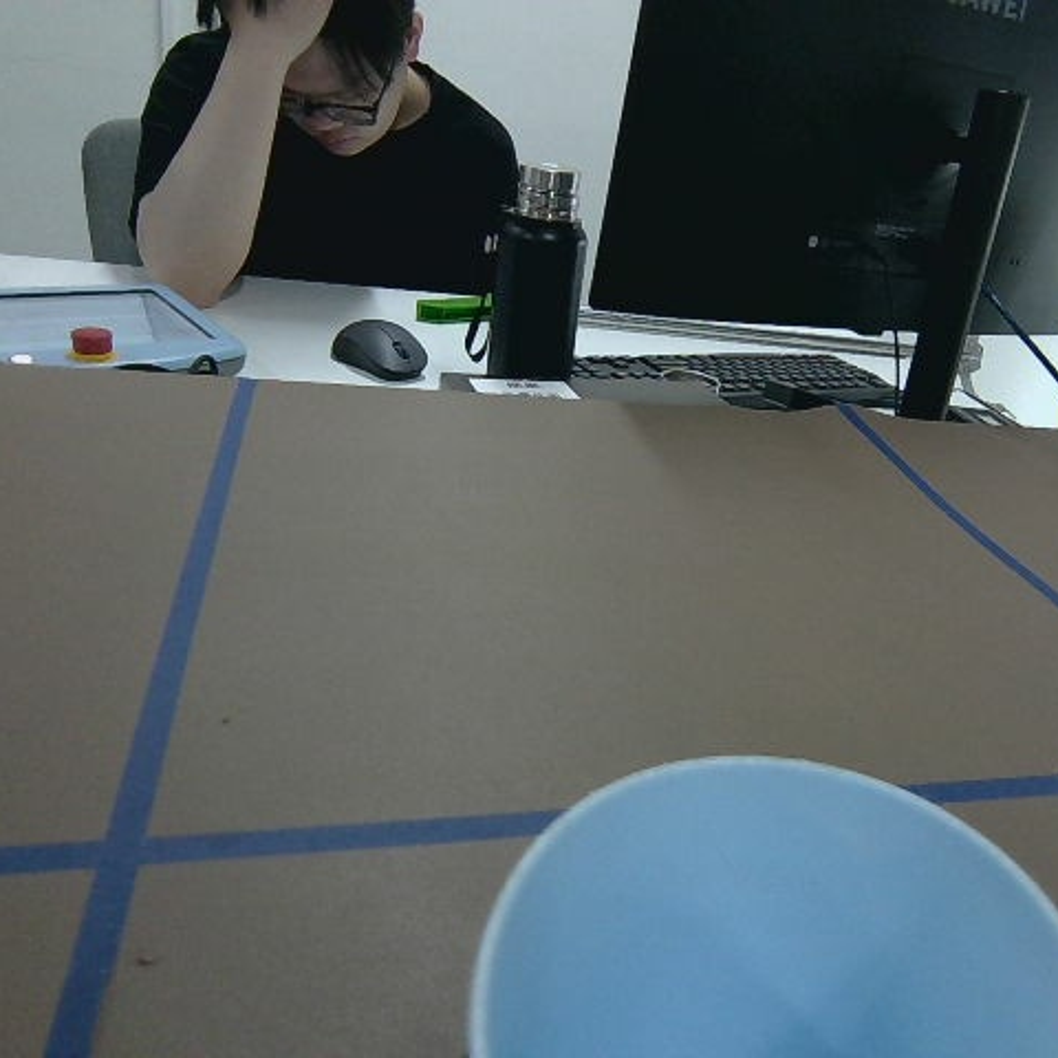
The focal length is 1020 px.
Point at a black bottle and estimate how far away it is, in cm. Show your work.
Location: (543, 236)
Endpoints: (529, 378), (549, 165)
Size in the image = sqrt((549 - 529)^2 + (378 - 165)^2) = 214 px
True size ≈ 16.3 cm
Depth = focal length * true size / size in the image = 1020 * 16.3 / 214 = 77.7 cm
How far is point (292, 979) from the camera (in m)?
0.245
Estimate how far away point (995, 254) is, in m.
0.901
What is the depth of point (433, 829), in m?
0.298
